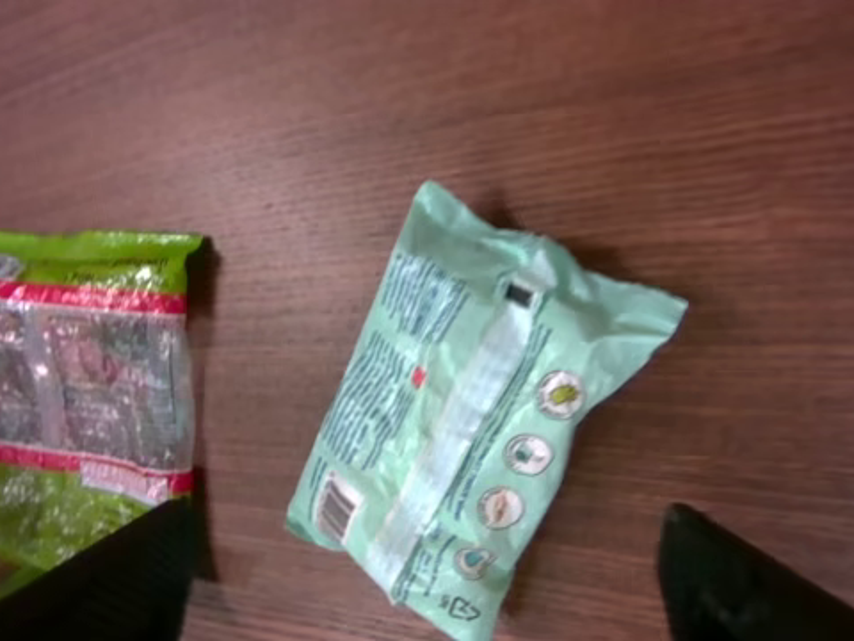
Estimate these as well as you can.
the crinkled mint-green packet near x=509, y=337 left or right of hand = right
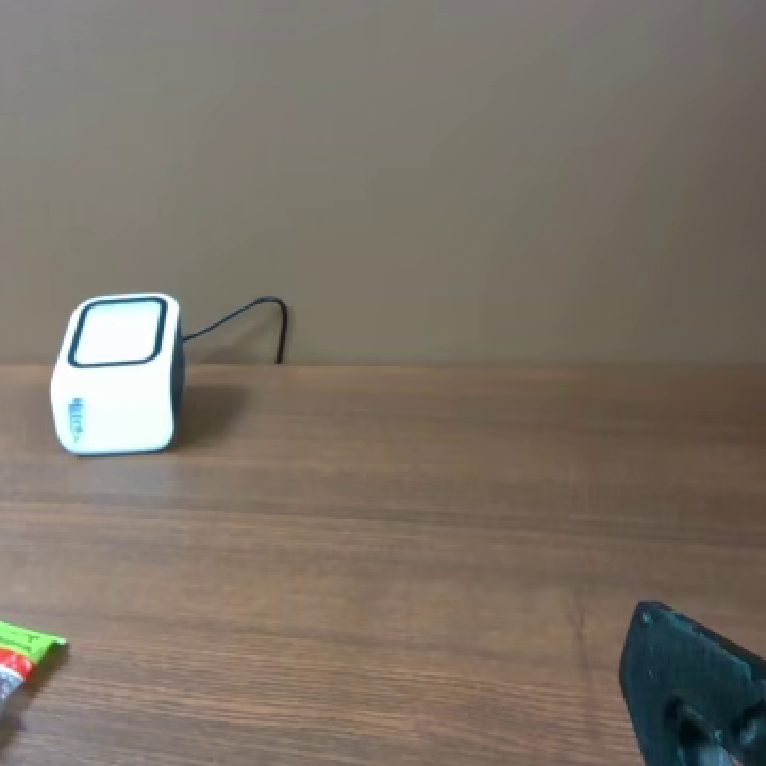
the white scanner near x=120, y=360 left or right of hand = left
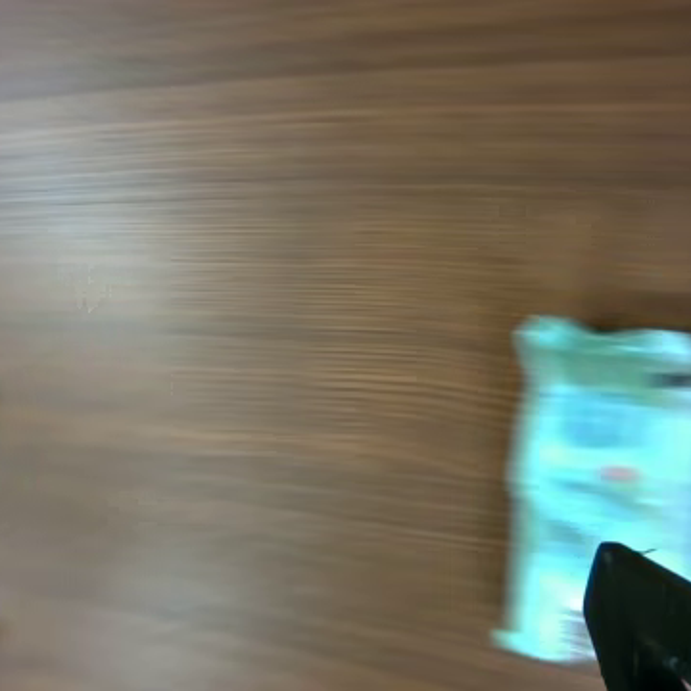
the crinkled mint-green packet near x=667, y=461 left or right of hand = right
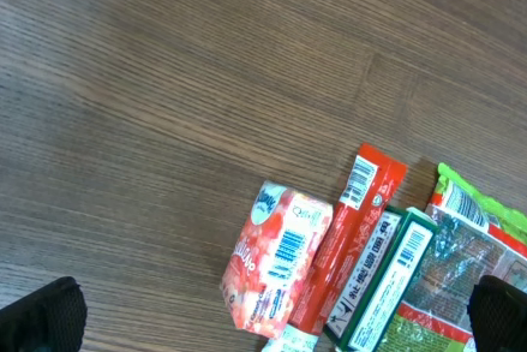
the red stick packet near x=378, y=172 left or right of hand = right
